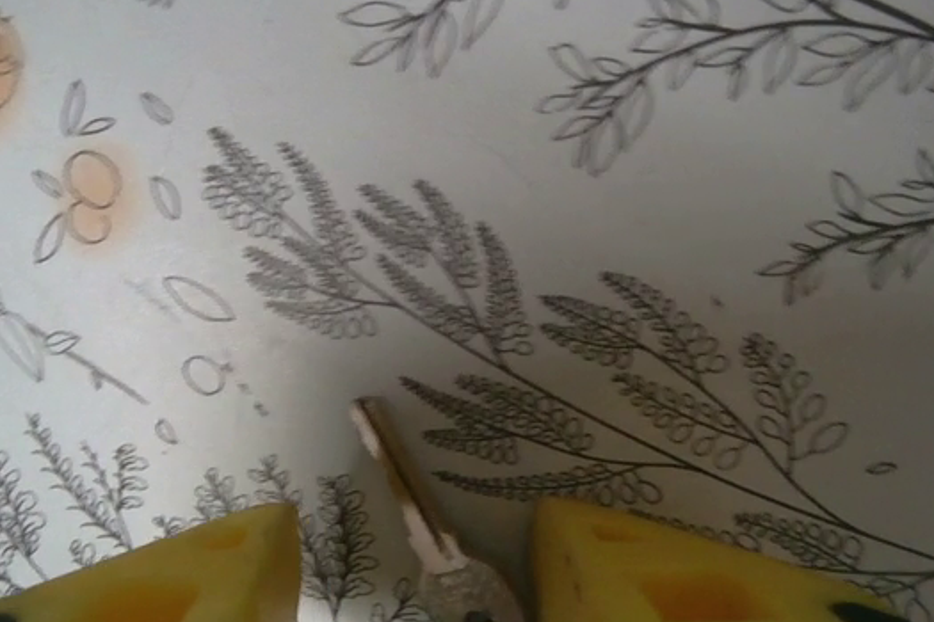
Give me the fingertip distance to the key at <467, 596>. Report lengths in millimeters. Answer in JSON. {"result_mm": 11}
